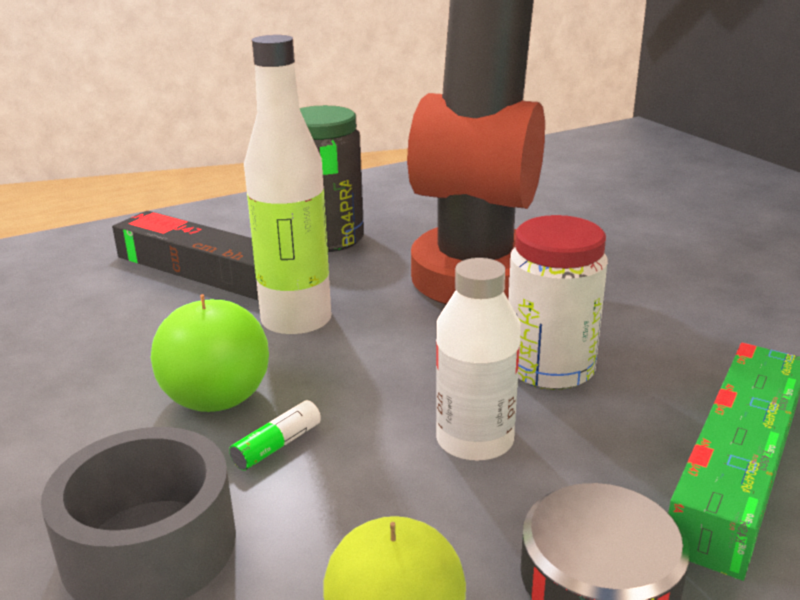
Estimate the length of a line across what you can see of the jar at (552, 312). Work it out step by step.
True span ≈ 12.5 cm
Opposite edges: (544, 388), (564, 215)
Apparent span = √((564 − 544)² + (388 − 215)²) = 174 px
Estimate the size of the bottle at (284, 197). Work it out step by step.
True span ≈ 23.4 cm
Opposite edges: (273, 35), (295, 333)
Apparent span = √((295 − 273)² + (333 − 35)²) = 299 px
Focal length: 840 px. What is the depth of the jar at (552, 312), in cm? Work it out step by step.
Depth = focal length × true span ÷ apparent span = 840 × 12.5 ÷ 174 = 60.3 cm
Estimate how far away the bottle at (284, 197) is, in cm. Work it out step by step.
Depth = focal length × true span ÷ apparent span = 840 × 23.4 ÷ 299 = 65.7 cm
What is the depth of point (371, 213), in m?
0.921
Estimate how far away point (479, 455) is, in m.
0.546
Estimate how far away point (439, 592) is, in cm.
38.6
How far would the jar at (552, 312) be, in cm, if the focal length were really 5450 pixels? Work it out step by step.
Depth = focal length × true span ÷ apparent span = 5450 × 12.5 ÷ 174 = 391.5 cm
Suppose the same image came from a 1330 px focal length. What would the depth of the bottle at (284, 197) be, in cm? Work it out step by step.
Depth = focal length × true span ÷ apparent span = 1330 × 23.4 ÷ 299 = 104.1 cm
